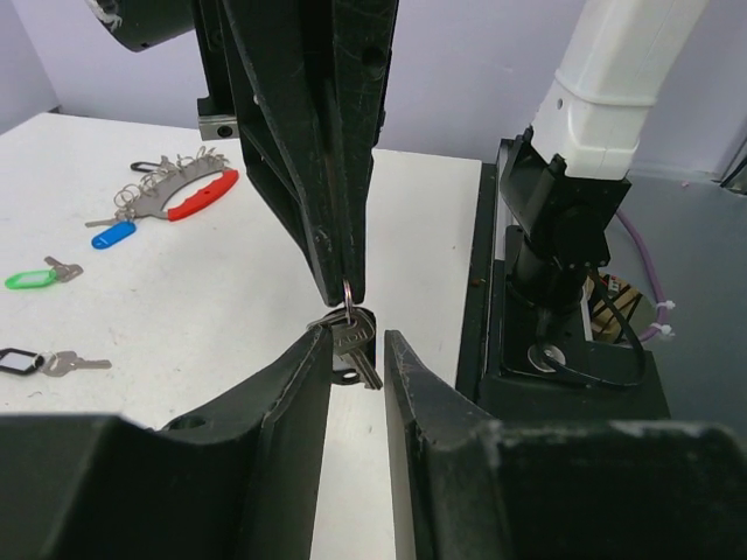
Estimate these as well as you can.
Q: Which edge of the green key at x=37, y=279, left or right as the camera sees it, should a person grab to hold it at the end nearest the gripper?
A: right
Q: Which side of the larger black-rimmed tag at x=19, y=362 would you tap to send it away from the middle of the picture, left or right?
A: right
Q: I want to add a text label beside the green key at x=37, y=279 on its side away from the gripper. Should it go to the right or left of the green key at x=37, y=279?
A: left
Q: If this image were split down the middle into two tiles, which tile would lack the larger black-rimmed tag at x=19, y=362, left or right?
A: right
